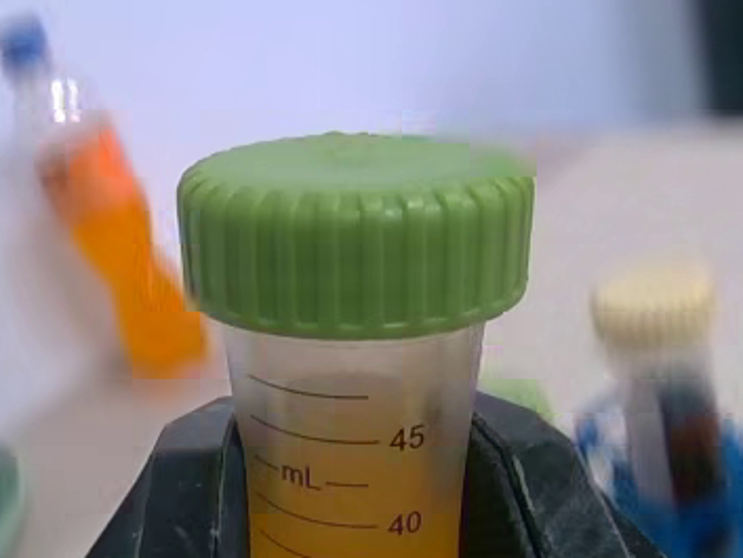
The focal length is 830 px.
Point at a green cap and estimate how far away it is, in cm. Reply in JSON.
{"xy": [354, 238], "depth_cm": 6.7}
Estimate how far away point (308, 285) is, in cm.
6.9
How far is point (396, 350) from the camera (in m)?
0.073
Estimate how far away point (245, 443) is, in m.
0.087
